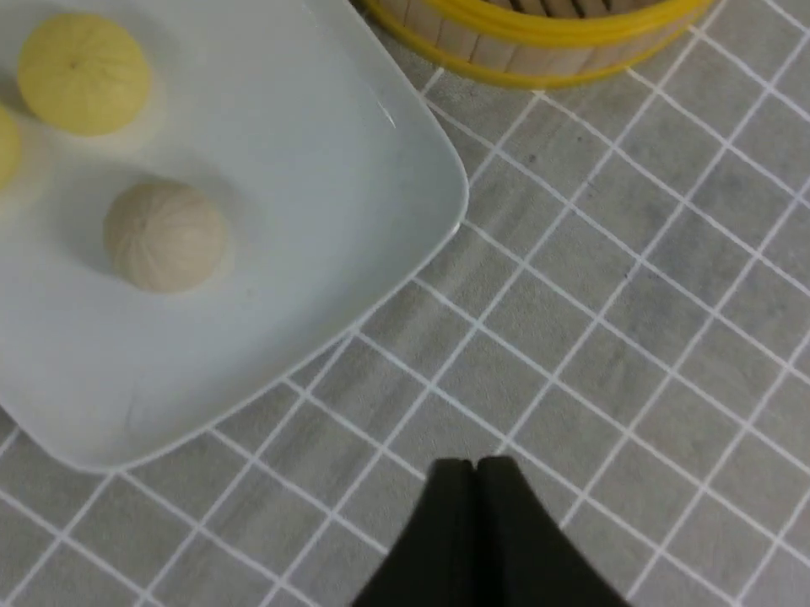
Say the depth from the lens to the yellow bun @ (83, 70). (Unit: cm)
33.7 centimeters.
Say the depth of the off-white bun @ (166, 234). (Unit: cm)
33.8 centimeters.
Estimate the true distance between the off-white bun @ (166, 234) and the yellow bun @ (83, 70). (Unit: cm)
8.0 centimeters.
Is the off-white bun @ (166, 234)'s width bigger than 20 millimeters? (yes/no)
Yes.
